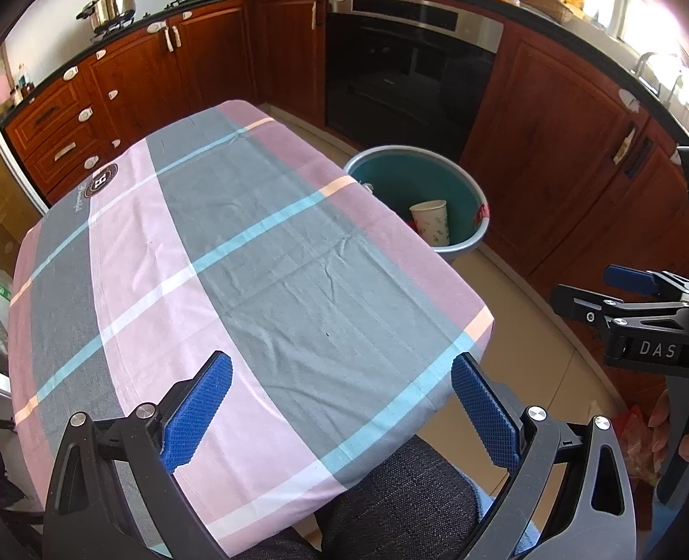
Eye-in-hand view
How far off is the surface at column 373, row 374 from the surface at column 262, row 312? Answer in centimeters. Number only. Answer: 10.3
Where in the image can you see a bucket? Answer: column 464, row 187
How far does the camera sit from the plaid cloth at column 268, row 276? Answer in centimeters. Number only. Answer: 23.7
